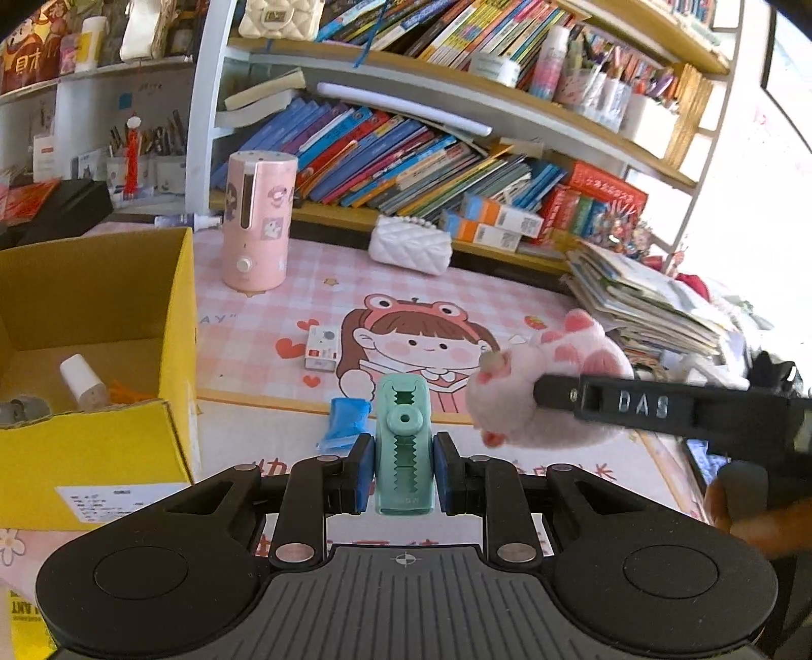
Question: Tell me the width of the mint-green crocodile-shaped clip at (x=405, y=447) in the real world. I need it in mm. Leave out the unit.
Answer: 18

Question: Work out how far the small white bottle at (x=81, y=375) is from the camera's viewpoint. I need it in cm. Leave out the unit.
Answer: 20.9

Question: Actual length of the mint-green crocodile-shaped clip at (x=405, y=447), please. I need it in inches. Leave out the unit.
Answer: 2.0

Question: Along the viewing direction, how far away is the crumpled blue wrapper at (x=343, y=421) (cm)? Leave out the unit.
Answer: 28.7

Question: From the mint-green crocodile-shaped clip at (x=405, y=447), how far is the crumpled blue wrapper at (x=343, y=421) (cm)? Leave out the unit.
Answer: 17.1

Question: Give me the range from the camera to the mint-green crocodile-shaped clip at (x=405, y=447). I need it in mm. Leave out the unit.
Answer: 125

